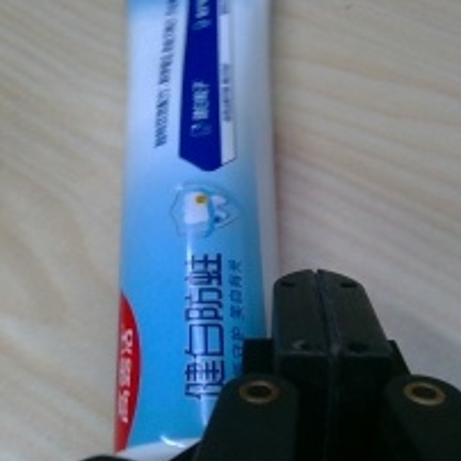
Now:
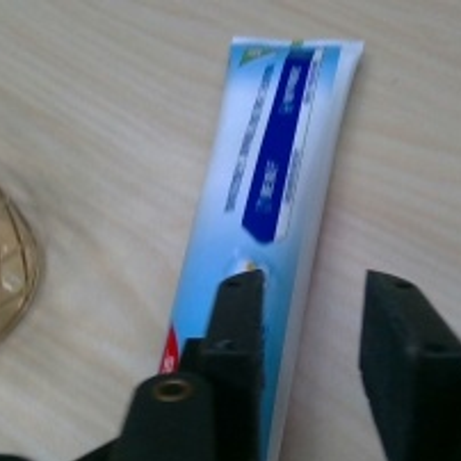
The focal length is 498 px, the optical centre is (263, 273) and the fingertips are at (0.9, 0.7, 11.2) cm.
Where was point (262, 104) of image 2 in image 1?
[173, 27]
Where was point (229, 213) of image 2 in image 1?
[161, 146]
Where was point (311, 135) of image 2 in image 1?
[239, 45]
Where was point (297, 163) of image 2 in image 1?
[229, 77]
